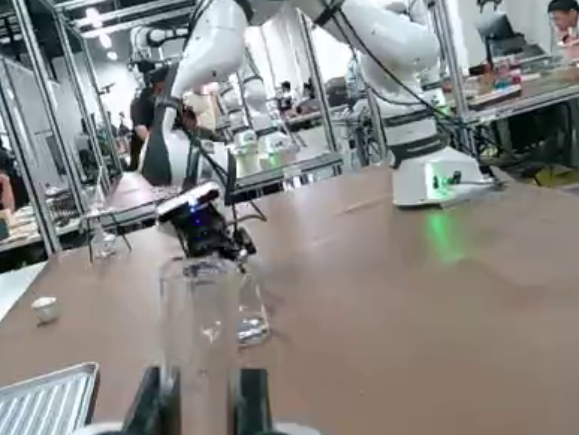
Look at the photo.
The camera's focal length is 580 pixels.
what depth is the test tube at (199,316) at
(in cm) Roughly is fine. Depth: 13 cm.
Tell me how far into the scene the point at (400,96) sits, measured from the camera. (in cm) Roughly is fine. 128 cm.
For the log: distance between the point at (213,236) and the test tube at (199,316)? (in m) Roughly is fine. Straight line: 0.73 m.
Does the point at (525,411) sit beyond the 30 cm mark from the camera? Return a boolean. True
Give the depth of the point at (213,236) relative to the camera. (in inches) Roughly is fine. Looks like 34 in.
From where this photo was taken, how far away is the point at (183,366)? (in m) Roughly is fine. The depth is 0.13 m.
